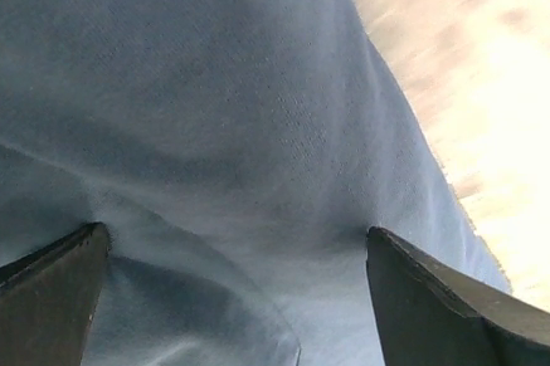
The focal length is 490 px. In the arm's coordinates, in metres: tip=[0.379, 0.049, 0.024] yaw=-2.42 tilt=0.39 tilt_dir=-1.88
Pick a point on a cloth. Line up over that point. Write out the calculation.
Cloth: pixel (134, 50)
Spot straight below the gripper: (234, 235)
Gap right in the image: about -0.019 m
Gap up in the image: about 0.061 m
Image right, in the arm's axes = (cos(yaw), sin(yaw)) = (cos(-2.42), sin(-2.42)) = (-0.751, -0.661)
Image up, in the arm's axes = (-sin(yaw), cos(yaw)) = (0.661, -0.751)
Move = gap right * image right + gap up * image up = -0.019 * (-0.751, -0.661) + 0.061 * (0.661, -0.751) = (0.055, -0.033) m
Target = tip + move = (0.379, 0.049) + (0.055, -0.033) = (0.434, 0.016) m
Length of the move = sqrt(0.055^2 + (-0.033)^2) = 0.064 m
Already lined up (within 0.02 m)? 0.064 >= 0.02, so no
